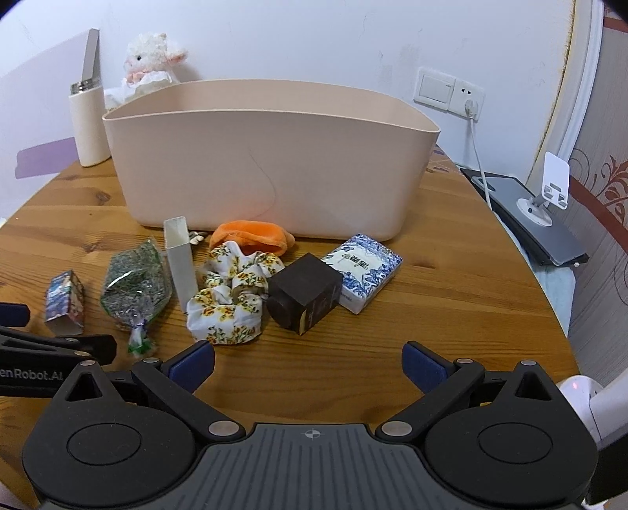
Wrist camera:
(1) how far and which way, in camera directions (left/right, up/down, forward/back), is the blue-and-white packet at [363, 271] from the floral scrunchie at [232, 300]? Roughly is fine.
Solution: right: 9 centimetres / up: 2 centimetres / forward: 2 centimetres
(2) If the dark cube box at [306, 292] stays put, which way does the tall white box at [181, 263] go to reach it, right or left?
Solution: right
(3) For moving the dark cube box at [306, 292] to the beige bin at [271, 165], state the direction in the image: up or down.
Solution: up
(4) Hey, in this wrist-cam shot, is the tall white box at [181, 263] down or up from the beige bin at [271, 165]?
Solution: down
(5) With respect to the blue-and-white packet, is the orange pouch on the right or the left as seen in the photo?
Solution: left
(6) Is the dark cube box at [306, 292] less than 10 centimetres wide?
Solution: yes
